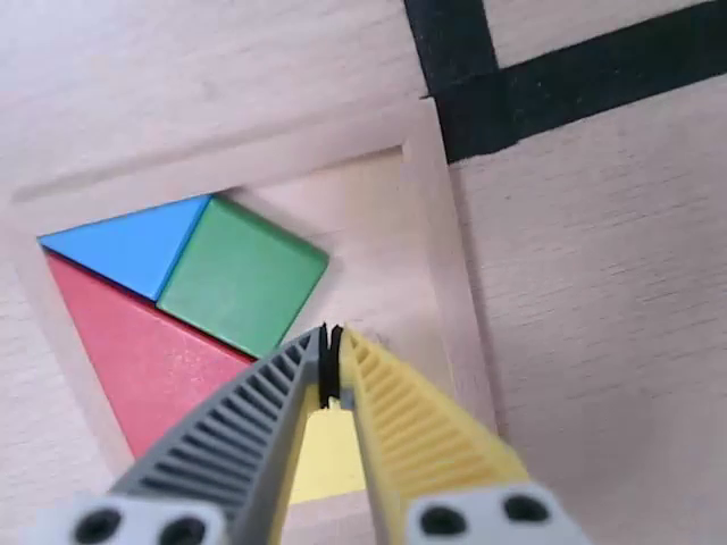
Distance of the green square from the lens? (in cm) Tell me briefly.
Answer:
Maybe 14.6 cm.
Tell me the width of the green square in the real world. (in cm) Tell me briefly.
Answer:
Approximately 3.6 cm.
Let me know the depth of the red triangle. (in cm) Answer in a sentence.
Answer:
Its depth is about 15.4 cm.
